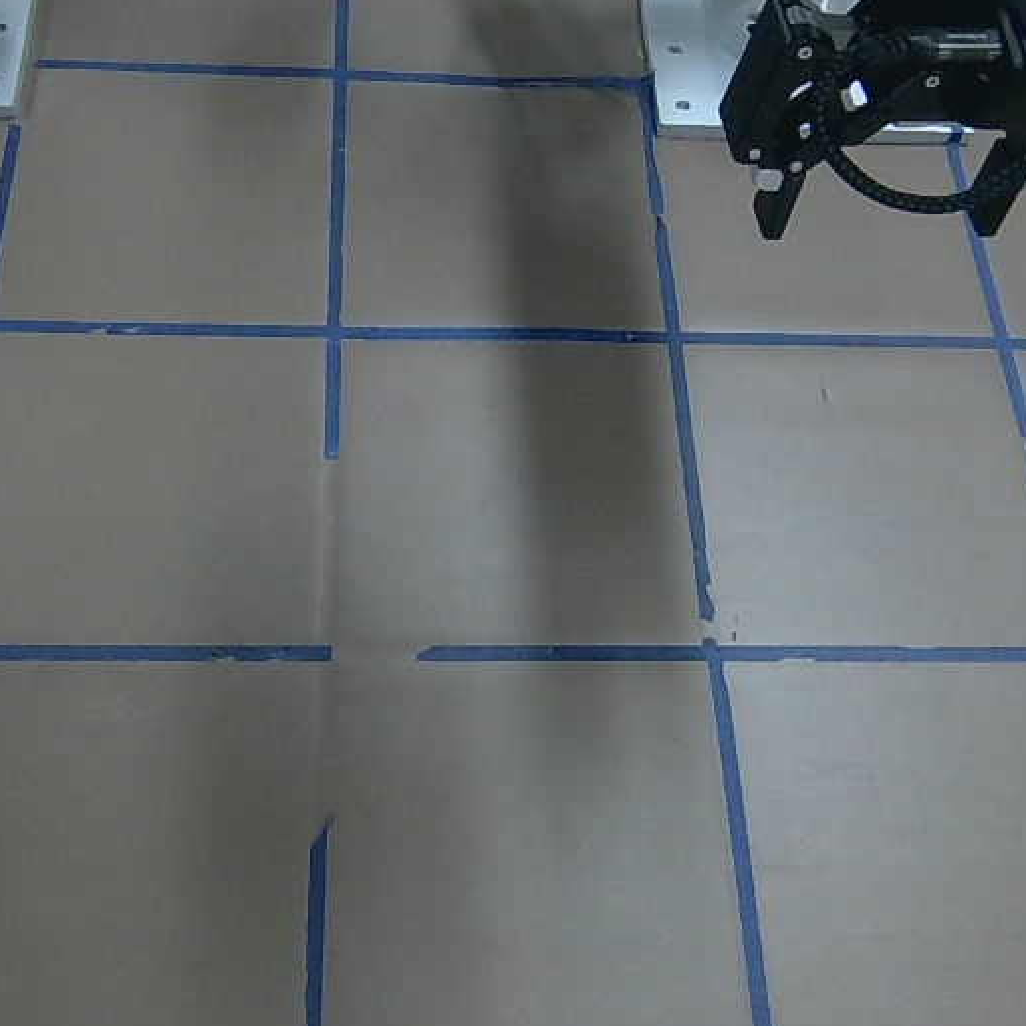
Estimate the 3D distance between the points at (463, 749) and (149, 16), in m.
0.65
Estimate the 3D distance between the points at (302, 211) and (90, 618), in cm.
34.6
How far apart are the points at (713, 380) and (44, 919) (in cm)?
55.1
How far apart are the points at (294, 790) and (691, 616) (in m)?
0.27
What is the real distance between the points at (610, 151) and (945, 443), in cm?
33.1
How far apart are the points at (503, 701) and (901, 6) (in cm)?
49.3
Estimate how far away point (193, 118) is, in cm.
105.9
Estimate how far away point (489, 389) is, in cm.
95.0
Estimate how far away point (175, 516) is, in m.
0.90
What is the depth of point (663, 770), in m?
0.83
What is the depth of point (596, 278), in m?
1.00
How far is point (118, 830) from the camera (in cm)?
79.7
